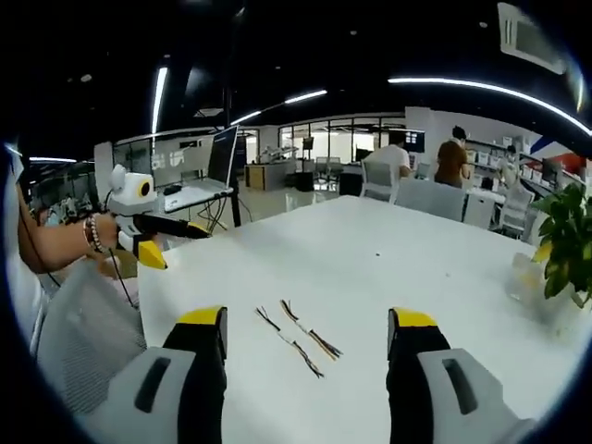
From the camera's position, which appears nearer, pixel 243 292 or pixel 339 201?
pixel 243 292

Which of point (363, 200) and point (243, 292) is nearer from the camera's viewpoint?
point (243, 292)

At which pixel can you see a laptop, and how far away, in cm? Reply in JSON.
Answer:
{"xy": [221, 159], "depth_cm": 72.2}

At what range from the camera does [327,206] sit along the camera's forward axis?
101.0 cm

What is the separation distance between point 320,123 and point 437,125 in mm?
3603

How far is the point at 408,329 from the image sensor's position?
0.246 feet

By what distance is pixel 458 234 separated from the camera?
2.094 feet

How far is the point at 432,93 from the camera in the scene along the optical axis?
10.736 feet

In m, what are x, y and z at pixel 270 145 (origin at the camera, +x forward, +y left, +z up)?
(5.906, 1.051, 2.569)

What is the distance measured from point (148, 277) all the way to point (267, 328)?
14.82 inches

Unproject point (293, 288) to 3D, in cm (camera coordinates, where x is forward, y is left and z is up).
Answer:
(40.6, 2.0, -13.6)

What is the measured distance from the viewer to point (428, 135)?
4161mm

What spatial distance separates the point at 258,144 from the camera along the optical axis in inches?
223.11

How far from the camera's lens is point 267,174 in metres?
5.04

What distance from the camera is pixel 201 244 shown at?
0.60 m

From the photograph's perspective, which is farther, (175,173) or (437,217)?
(175,173)

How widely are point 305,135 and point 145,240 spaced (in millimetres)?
6313

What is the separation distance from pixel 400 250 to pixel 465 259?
0.24 metres
